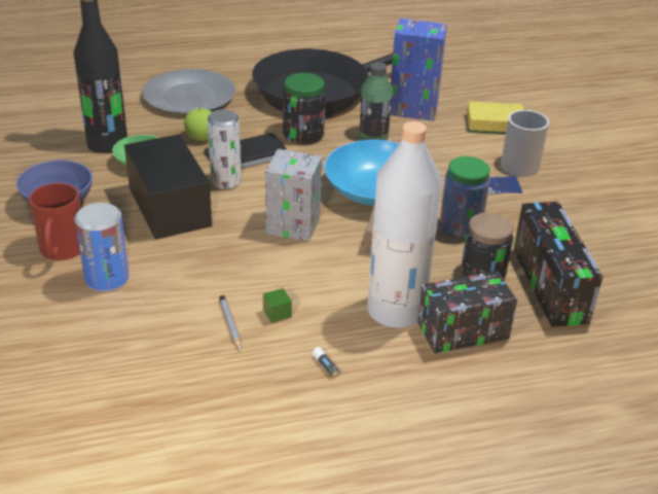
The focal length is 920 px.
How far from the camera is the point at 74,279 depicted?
1411 millimetres

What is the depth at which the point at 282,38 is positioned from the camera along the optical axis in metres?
2.115

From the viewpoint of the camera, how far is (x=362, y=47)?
209.1 cm

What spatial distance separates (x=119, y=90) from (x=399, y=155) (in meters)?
0.663

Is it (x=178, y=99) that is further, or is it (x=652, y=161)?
(x=178, y=99)

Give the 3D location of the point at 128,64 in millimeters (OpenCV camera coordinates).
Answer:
(-432, -393, 1986)

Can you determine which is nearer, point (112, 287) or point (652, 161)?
point (112, 287)

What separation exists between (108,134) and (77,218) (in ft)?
1.258

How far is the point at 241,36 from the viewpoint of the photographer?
2116mm

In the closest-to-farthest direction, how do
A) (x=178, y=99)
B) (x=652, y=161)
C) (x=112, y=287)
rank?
(x=112, y=287) < (x=652, y=161) < (x=178, y=99)

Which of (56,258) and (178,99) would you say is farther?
(178,99)

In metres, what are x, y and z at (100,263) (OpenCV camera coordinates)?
(-0.335, 0.025, 1.354)

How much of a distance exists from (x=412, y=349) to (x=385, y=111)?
0.573 m

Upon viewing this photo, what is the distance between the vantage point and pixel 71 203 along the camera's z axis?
1.402 metres

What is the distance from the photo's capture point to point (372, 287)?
1.333m

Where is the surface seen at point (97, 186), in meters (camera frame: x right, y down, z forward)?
(-0.405, -0.105, 1.612)

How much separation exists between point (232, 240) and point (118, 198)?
23.3 cm

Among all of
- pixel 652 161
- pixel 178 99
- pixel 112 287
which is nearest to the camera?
pixel 112 287

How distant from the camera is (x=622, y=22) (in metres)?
2.258

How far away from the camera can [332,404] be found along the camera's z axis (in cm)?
122.2

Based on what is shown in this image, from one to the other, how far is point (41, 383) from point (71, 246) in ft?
0.893

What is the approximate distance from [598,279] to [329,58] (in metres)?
0.887

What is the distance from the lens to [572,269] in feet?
4.327
